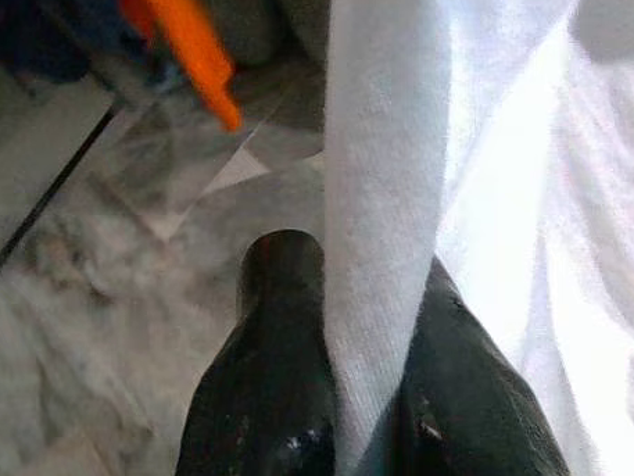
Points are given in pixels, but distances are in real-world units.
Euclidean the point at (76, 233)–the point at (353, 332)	113 centimetres
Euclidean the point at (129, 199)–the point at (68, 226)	13 centimetres
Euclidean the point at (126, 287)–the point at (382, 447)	98 centimetres
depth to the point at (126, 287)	98 centimetres
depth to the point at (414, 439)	6 centimetres
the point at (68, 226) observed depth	110 centimetres
